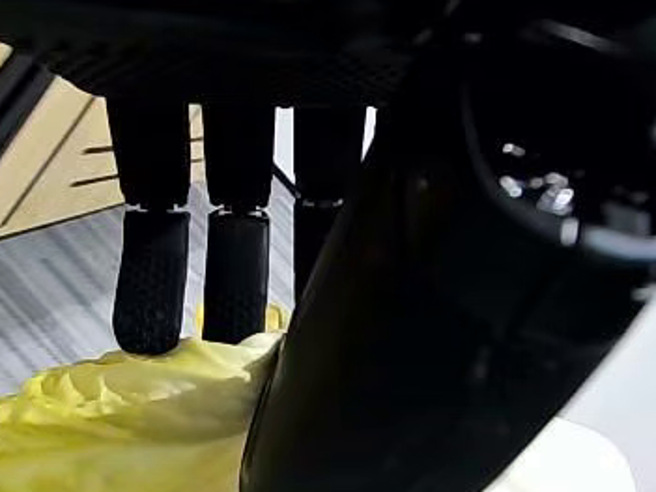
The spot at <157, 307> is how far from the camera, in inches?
about 5.3 inches
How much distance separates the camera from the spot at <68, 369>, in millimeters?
about 127 millimeters
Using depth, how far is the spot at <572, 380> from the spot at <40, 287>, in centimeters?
about 119.9 centimeters
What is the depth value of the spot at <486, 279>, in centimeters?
about 5.6 centimeters
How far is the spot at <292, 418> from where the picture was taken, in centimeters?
about 7.4 centimeters
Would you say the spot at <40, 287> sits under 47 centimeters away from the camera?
no
